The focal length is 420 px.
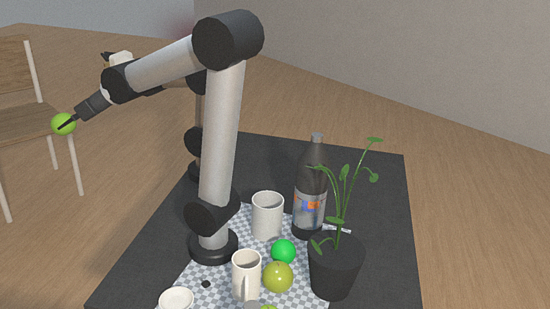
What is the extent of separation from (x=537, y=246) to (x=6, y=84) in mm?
3029

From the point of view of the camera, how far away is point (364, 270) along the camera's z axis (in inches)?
42.49

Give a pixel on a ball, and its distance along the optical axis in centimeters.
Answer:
(283, 251), 104.1 centimeters

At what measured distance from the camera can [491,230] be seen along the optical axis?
2.361 meters

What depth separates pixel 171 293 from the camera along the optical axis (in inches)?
38.14

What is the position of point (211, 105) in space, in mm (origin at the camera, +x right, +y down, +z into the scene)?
(-131, -102, 858)

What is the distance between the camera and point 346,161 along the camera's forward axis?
1.568 m

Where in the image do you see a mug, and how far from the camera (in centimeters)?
(245,275), 91.9 centimeters

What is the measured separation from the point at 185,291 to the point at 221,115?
1.398ft

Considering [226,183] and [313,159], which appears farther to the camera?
[313,159]

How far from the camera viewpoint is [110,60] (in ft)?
4.439

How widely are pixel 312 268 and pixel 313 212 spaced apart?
195mm

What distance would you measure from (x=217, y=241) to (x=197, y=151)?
14.68 inches

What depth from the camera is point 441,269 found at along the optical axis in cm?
207.0

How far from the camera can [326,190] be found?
1108 millimetres

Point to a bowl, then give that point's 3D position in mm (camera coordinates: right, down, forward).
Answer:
[176, 298], at (-227, 333, 960)

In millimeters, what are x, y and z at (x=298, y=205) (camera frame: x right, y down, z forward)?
(62, 138, 1124)

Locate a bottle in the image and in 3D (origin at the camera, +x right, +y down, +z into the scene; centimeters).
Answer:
(310,189), at (9.1, 9.1, 108.1)

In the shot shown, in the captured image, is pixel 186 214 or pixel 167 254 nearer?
pixel 186 214

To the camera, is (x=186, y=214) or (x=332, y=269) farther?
(x=186, y=214)

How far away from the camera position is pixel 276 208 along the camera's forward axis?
1106mm
